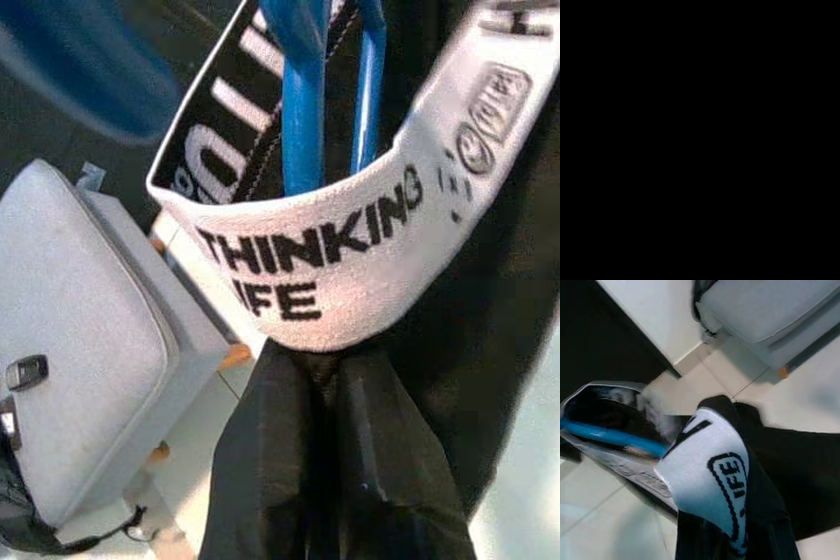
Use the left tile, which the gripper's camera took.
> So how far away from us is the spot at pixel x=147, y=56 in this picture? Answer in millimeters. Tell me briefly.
Seen from the camera, the spot at pixel x=147, y=56 lies at a depth of 71 mm.
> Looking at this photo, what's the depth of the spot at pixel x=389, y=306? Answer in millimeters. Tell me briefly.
The spot at pixel x=389, y=306 sits 74 mm from the camera.
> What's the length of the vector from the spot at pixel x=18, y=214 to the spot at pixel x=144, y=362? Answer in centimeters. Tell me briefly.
The distance from the spot at pixel x=18, y=214 to the spot at pixel x=144, y=362 is 41.7 cm.
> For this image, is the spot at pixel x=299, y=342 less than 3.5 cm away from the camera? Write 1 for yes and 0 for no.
0
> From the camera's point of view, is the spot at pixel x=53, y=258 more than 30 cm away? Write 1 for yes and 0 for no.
1
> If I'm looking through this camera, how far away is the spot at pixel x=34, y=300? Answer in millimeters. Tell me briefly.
From the lens, the spot at pixel x=34, y=300 is about 772 mm away.
